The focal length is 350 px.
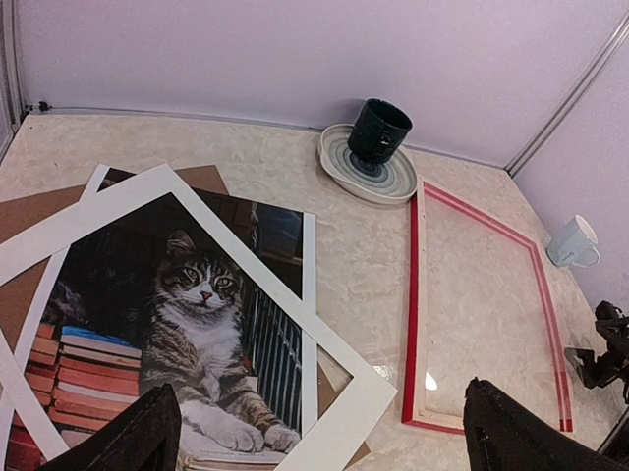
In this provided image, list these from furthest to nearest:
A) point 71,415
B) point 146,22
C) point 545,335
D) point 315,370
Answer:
1. point 545,335
2. point 146,22
3. point 315,370
4. point 71,415

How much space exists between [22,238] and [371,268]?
432 millimetres

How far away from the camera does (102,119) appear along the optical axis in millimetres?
443

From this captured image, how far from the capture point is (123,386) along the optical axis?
255 millimetres

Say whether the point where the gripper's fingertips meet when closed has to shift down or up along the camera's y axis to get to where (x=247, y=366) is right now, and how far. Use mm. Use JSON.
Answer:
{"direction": "down", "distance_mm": 74}

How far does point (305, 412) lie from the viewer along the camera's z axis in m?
0.302

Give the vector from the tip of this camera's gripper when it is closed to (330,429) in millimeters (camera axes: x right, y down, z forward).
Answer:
(14, 135, 204)

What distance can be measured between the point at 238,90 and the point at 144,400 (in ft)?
1.777

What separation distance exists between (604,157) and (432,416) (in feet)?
2.603

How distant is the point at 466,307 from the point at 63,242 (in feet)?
1.749

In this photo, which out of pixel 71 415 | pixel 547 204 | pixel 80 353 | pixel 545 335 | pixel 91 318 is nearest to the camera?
pixel 71 415

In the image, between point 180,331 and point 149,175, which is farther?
point 149,175

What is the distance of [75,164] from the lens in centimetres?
37.6

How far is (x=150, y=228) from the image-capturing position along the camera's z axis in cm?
36.3

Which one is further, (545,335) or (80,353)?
(545,335)

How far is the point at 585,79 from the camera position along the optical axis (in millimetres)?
661

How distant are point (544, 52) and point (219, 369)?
2.839ft

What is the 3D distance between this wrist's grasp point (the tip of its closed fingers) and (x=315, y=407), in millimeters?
243

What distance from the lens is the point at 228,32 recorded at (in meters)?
0.446

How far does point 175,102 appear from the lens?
1.689 feet

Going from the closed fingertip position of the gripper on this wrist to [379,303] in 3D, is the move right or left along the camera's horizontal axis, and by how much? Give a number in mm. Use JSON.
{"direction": "right", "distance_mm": 79}

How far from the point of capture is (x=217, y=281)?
35.7cm

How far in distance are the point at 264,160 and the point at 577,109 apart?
0.846 metres

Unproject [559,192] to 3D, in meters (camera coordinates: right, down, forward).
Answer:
(0.672, -0.119, 0.788)

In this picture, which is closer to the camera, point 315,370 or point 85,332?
point 85,332

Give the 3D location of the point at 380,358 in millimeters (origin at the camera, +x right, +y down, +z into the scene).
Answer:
(74, 139, 373)

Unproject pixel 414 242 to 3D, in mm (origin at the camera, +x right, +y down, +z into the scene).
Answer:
(148, 10, 505)
